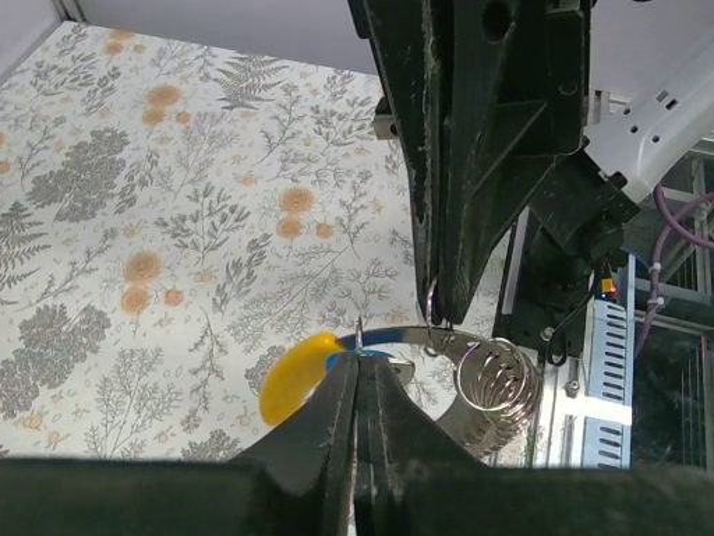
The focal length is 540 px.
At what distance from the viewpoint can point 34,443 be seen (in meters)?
0.468

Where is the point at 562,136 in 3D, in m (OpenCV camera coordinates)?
(0.070, -0.045, 0.186)

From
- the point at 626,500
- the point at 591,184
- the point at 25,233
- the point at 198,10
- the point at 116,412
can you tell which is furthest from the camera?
the point at 198,10

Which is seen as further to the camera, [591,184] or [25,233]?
[25,233]

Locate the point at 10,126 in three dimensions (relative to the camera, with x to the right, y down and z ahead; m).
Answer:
(-0.444, -0.181, 0.708)

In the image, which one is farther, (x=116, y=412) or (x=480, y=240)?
(x=116, y=412)

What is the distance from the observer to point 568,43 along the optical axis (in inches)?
6.55

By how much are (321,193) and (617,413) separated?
1.260 ft

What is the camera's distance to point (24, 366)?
20.12 inches

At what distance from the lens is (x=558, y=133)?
185 mm

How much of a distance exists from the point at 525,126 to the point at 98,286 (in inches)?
20.04

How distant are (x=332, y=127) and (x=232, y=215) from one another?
18.0 cm

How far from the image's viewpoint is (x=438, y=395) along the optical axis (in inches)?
19.25

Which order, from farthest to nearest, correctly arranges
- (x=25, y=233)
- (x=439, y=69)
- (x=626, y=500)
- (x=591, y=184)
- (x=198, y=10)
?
(x=198, y=10)
(x=25, y=233)
(x=591, y=184)
(x=439, y=69)
(x=626, y=500)

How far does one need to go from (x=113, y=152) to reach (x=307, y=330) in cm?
35.3

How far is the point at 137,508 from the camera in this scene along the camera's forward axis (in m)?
0.031

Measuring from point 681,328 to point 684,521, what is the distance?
118.7cm

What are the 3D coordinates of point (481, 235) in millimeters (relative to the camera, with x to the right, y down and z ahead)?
(39, -10, 169)

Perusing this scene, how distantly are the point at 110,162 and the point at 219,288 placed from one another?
0.791ft

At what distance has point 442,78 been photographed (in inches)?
5.88

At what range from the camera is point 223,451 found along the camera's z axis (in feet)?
1.516

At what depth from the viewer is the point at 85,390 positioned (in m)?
0.496

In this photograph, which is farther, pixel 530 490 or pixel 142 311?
pixel 142 311
